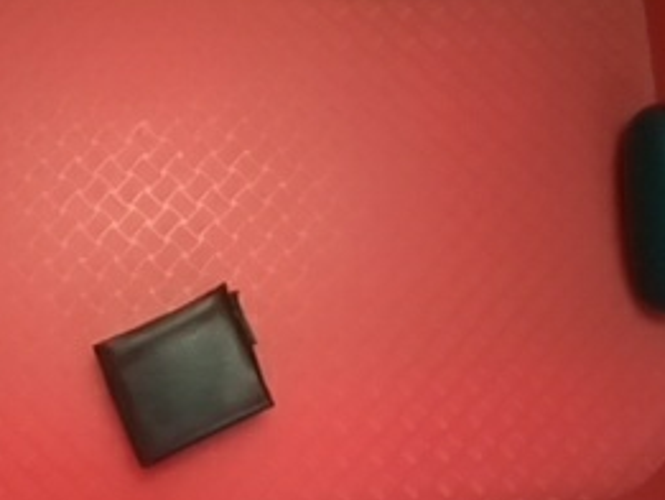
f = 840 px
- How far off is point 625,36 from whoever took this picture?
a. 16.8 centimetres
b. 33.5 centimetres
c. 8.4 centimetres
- b
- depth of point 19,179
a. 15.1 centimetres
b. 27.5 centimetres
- b
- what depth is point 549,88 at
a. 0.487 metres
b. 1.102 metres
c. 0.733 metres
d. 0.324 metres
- d
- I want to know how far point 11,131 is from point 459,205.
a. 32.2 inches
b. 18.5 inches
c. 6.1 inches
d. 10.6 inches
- c
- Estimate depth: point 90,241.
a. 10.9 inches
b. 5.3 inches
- a
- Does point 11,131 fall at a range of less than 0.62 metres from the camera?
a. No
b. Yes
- b
